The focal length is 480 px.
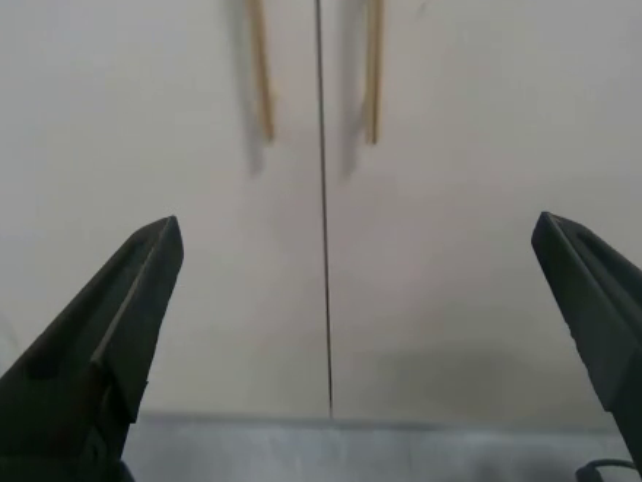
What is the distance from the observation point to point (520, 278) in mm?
496

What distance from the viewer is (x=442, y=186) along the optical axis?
43.0cm

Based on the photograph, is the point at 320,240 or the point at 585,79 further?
the point at 320,240

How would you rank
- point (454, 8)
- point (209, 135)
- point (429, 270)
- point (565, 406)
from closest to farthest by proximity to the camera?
point (454, 8)
point (209, 135)
point (429, 270)
point (565, 406)

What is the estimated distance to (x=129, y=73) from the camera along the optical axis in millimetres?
377

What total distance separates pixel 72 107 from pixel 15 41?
0.06 meters

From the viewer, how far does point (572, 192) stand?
426 millimetres

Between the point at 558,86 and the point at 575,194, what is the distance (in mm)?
110

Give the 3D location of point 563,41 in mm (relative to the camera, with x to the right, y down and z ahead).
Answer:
(177, -145, 344)

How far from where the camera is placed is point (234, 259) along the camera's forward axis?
499mm

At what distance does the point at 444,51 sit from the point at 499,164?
0.11 m

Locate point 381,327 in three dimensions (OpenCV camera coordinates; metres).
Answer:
(0.072, 0.103, 0.562)

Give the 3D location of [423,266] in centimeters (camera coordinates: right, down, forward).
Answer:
(10.7, 2.7, 49.3)

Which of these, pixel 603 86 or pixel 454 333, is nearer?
pixel 603 86

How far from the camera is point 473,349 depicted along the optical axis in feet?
1.90

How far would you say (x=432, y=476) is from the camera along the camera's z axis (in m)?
0.74

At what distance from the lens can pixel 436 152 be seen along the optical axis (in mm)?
408

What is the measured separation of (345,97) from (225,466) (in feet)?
2.11

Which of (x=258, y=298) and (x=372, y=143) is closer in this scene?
(x=372, y=143)

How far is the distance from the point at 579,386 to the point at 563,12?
0.49 m

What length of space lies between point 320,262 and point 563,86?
271mm

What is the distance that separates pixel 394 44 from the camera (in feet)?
1.16

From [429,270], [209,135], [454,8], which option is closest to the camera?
[454,8]
